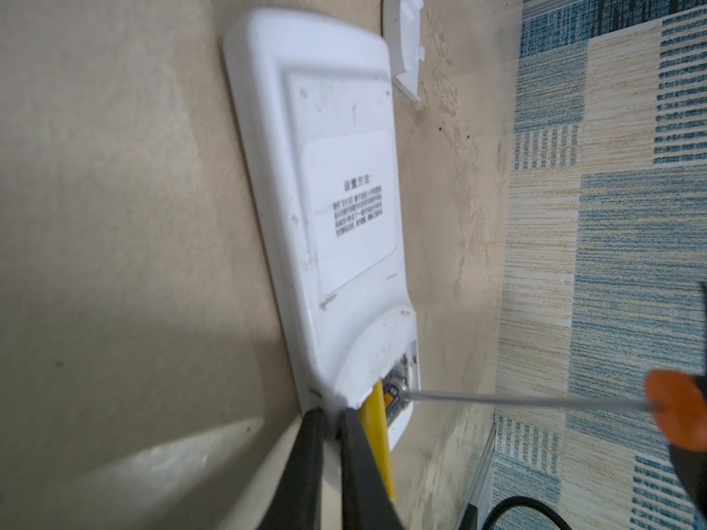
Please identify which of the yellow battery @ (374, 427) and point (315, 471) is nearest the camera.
point (315, 471)
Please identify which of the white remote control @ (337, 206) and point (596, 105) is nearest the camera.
white remote control @ (337, 206)
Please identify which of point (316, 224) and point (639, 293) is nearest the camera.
point (316, 224)
